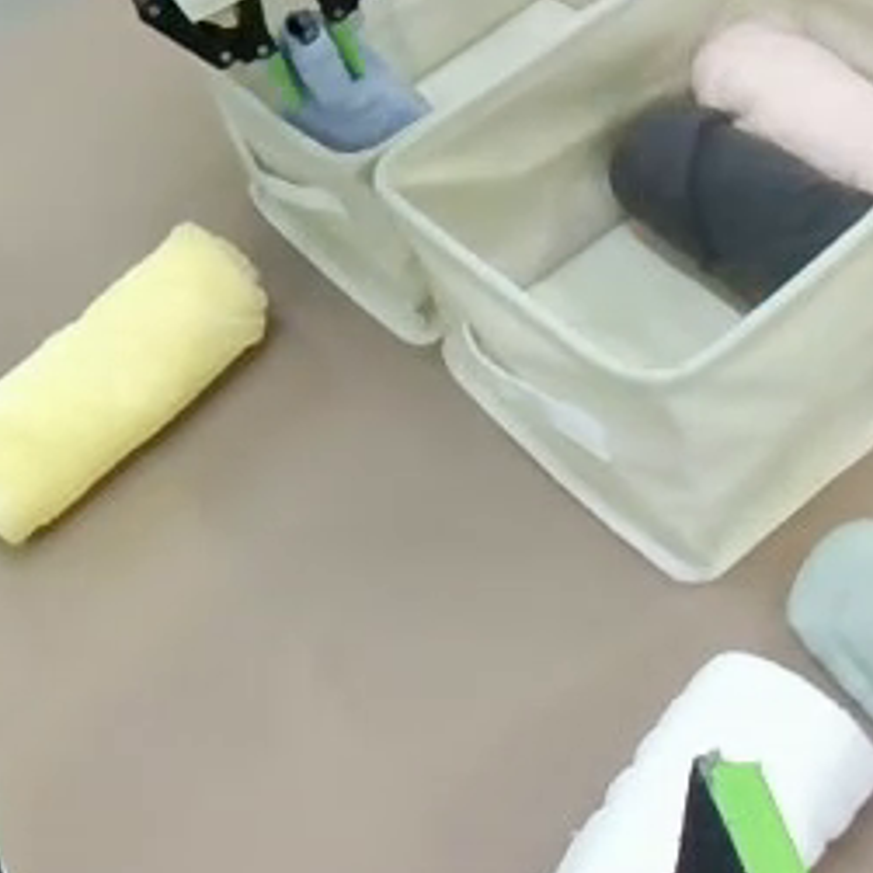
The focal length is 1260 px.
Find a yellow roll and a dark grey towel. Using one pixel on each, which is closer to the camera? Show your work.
Yellow roll: pixel (113, 377), depth: about 71.1 cm
Dark grey towel: pixel (714, 193), depth: about 61.6 cm
Depths: 61.6 < 71.1
Closer to the camera: dark grey towel
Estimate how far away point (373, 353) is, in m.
0.732
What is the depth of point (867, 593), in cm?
48.4
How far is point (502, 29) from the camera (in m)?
0.870
